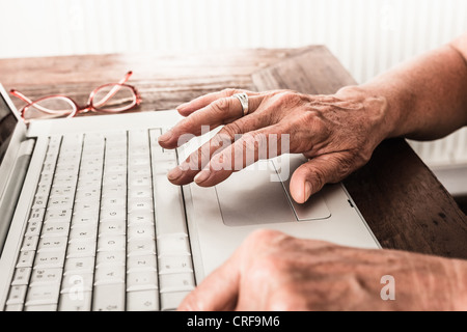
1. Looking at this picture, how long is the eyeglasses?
around 136 millimeters
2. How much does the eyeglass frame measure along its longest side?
around 132 millimeters
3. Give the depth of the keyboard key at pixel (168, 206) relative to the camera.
around 717 millimeters
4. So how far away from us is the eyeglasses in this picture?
around 941 millimeters
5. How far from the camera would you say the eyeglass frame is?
around 931 millimeters
